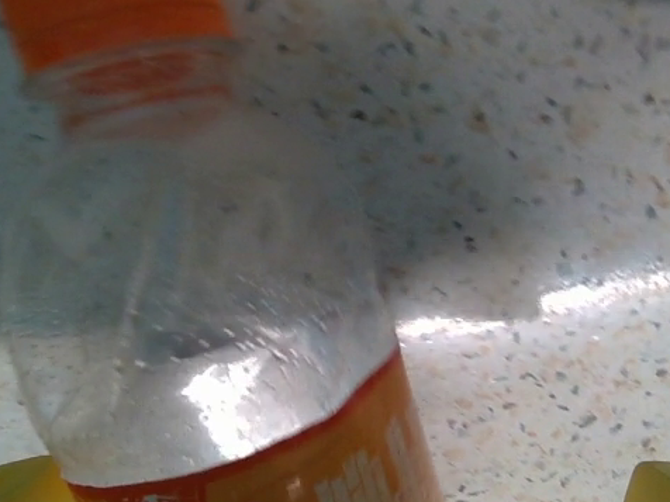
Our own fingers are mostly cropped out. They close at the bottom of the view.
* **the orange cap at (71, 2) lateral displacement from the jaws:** 36 mm left
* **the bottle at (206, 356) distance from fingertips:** 35 mm
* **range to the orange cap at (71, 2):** 68 mm
